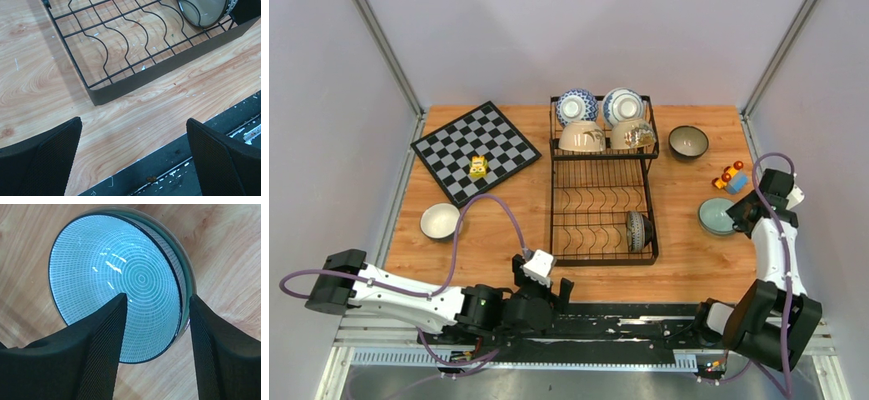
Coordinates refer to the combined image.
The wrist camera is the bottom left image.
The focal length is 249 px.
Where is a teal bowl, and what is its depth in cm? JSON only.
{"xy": [104, 267], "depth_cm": 19.5}
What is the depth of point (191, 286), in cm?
17.5
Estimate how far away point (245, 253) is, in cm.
21.9
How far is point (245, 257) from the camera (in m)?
0.220
